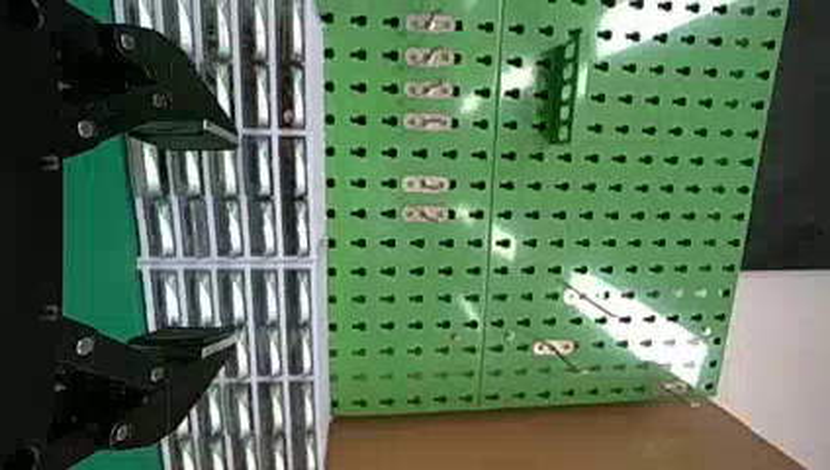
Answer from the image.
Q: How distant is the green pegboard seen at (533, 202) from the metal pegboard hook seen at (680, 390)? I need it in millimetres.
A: 558
